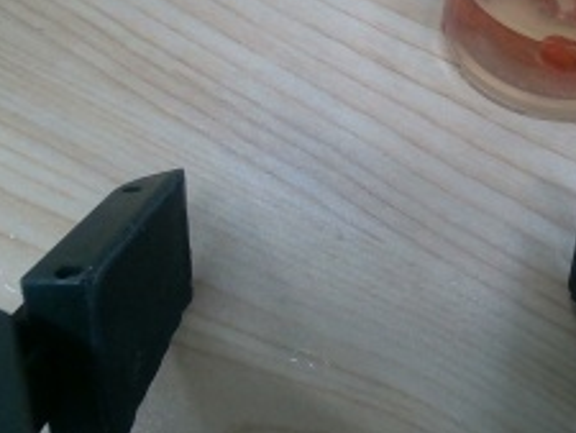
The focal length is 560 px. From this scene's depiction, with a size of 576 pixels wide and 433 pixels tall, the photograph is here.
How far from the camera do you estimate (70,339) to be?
0.066 m

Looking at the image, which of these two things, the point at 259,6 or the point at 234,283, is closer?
the point at 234,283

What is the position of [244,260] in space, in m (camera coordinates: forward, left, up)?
(0.113, 0.008, -0.009)

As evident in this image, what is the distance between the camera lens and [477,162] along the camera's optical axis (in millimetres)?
116

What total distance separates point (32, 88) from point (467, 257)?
0.106 m

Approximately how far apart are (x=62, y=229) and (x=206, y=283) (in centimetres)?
3.3

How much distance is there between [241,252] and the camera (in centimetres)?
11.3

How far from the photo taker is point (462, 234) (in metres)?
0.111

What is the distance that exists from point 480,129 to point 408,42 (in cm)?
2.9

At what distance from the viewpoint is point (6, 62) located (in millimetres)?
137

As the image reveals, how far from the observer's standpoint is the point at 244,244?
11.4 centimetres

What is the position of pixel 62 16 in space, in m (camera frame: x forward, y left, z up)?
(0.142, 0.057, 0.051)

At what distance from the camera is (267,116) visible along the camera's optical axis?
0.125 m

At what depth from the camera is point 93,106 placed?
0.426ft

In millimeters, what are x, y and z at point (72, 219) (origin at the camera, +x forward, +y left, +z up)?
(119, 44, 0)

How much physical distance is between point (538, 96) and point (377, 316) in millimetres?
57

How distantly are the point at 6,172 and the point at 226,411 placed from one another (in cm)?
7.1

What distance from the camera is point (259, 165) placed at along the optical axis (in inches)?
4.74

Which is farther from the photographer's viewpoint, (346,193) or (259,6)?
(259,6)

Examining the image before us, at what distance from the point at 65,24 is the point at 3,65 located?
18 mm

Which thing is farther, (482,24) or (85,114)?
(85,114)
